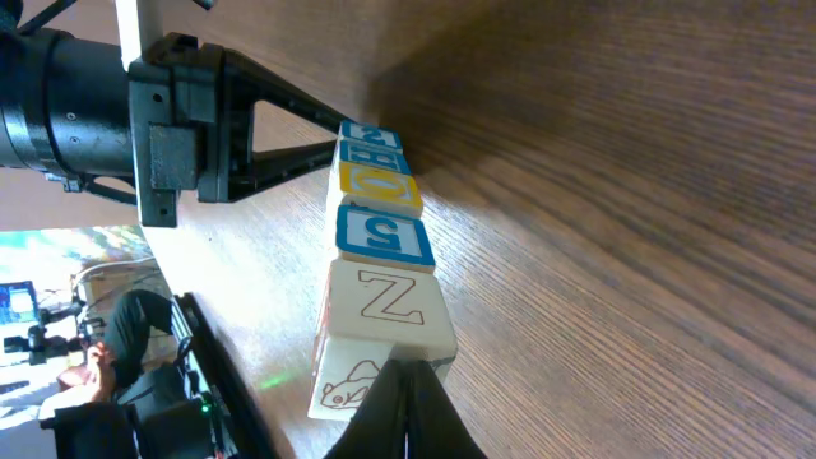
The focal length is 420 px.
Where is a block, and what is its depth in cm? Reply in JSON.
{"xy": [384, 311], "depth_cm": 10.1}
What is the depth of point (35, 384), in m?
1.613
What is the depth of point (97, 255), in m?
2.150
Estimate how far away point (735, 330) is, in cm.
12.0
